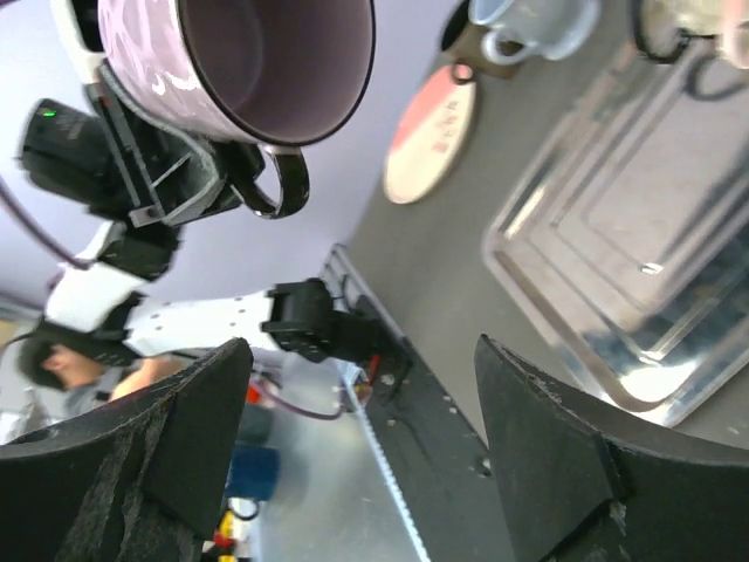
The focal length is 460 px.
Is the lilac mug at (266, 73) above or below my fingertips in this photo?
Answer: above
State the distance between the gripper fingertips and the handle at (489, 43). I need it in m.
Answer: 0.394 meters
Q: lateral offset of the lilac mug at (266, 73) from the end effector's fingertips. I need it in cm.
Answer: left by 5.0 centimeters
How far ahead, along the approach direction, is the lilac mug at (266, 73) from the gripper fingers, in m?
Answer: 0.146 meters
